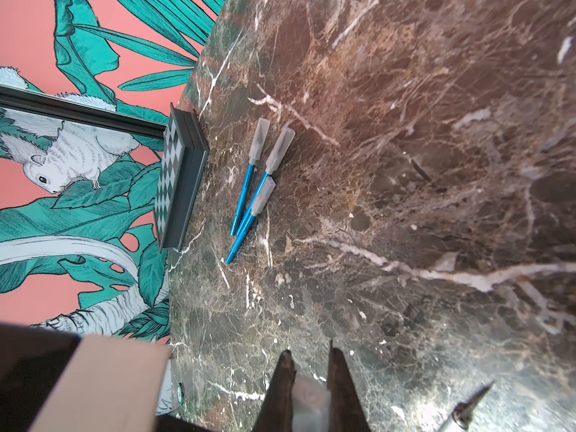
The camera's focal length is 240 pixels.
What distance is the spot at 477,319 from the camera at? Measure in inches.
It's about 4.3 in away.

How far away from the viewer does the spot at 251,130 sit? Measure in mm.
I'd estimate 296 mm.

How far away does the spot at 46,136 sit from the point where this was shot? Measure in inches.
Around 23.6 in.

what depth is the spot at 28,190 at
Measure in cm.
It's roughly 56.5 cm from the lens.

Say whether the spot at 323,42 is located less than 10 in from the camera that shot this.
Yes

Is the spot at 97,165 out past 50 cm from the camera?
Yes

